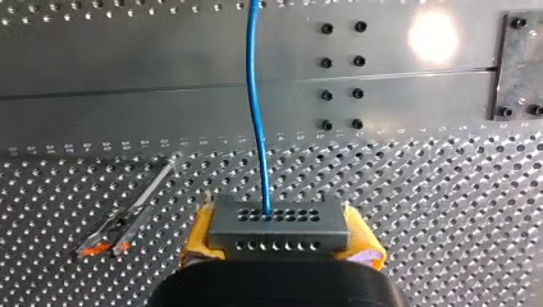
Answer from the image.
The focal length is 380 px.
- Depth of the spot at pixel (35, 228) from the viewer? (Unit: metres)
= 0.434
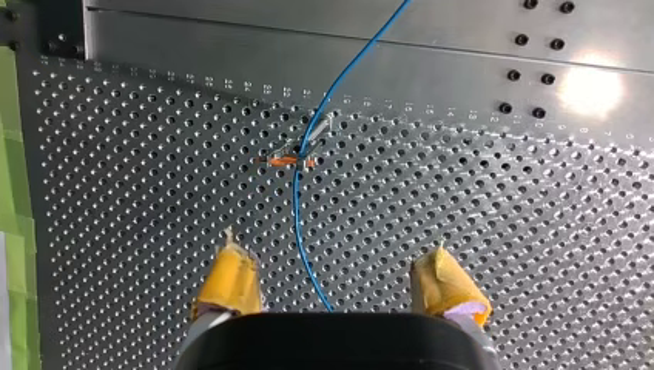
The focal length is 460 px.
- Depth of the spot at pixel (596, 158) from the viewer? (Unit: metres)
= 0.436
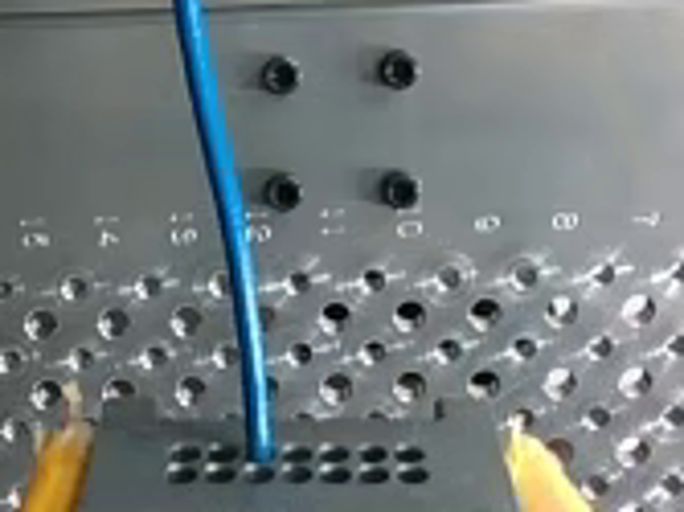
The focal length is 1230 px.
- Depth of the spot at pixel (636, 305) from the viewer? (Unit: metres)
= 0.334
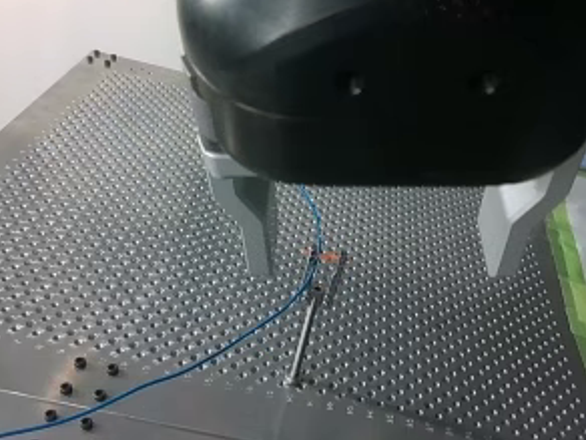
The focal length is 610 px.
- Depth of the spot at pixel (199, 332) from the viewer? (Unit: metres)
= 0.636
